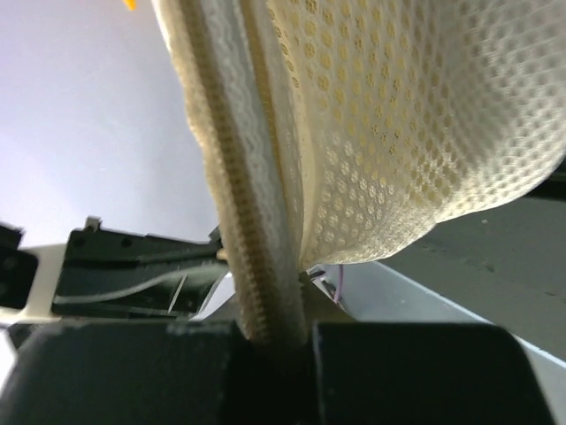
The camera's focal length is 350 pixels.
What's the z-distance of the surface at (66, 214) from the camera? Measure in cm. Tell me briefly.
It's roughly 71.0 cm from the lens.

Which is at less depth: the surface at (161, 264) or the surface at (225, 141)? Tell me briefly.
The surface at (225, 141) is closest.

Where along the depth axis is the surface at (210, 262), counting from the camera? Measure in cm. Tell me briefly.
About 21.8 cm from the camera.

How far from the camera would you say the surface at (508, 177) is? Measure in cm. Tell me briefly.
12.9 cm.

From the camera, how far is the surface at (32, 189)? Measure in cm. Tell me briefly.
I'd estimate 68.5 cm.

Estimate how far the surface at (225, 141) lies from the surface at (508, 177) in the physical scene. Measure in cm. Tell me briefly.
approx 11.6 cm

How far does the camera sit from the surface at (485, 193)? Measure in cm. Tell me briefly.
13.3 cm.

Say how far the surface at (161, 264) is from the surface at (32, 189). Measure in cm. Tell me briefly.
62.8 cm or so.

